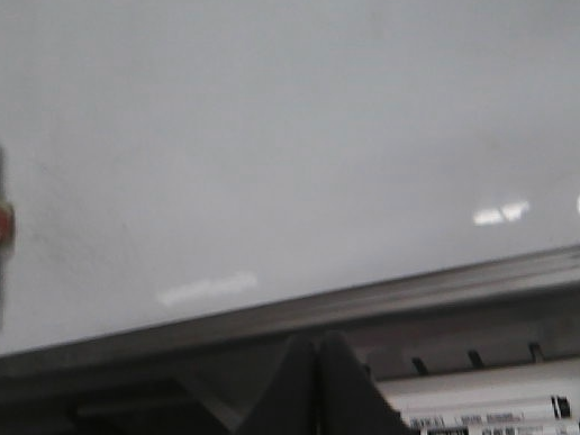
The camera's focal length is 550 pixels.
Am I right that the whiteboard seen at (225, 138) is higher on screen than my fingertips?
yes
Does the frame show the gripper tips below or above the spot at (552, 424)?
above
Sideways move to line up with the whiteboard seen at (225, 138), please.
left: 2.0 inches
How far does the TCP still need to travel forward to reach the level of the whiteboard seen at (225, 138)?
8.6 inches
